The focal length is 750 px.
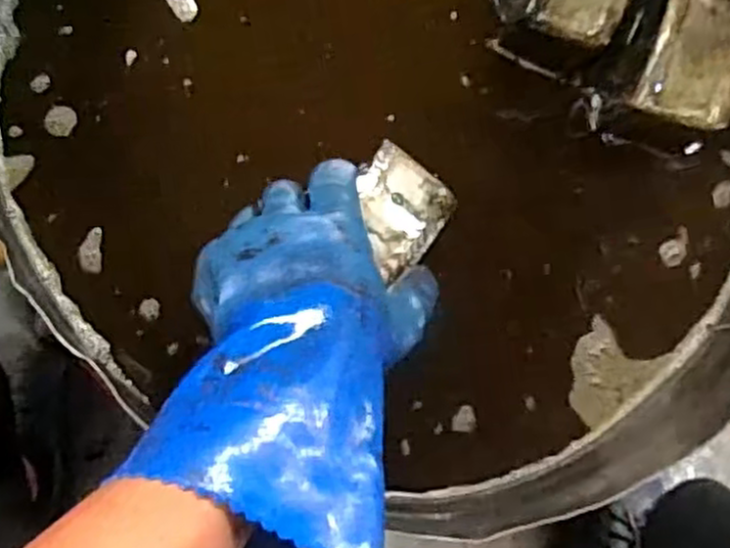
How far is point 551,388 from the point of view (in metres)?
0.55

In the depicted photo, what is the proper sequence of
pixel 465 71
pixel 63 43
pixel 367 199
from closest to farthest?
pixel 367 199, pixel 63 43, pixel 465 71

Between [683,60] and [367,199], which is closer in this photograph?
[367,199]

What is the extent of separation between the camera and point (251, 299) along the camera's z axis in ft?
1.17

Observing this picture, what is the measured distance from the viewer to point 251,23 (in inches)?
20.78

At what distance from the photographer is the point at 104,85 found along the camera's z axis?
50.1cm

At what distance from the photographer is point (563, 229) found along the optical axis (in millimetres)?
565

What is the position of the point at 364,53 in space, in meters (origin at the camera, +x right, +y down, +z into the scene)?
(-0.001, -0.161, 0.542)

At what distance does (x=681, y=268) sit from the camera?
0.57 metres

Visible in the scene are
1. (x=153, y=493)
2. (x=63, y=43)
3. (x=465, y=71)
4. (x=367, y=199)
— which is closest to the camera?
(x=153, y=493)

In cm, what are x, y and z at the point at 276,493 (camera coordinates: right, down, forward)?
(-3.4, 8.2, 28.6)

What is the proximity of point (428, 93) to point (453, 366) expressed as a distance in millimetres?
197

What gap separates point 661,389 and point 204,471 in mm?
386

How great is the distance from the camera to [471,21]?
56.3 cm

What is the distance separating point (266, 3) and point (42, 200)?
0.21m

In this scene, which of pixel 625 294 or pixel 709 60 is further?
pixel 625 294

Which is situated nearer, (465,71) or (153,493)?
(153,493)

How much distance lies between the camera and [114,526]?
10.55 inches

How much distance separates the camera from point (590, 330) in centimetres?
56.2

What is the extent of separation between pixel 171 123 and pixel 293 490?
0.31 meters

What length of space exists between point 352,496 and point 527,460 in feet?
0.88

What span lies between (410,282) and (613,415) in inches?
8.67

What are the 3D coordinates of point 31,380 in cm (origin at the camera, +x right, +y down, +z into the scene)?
(-31.6, 10.0, 68.7)
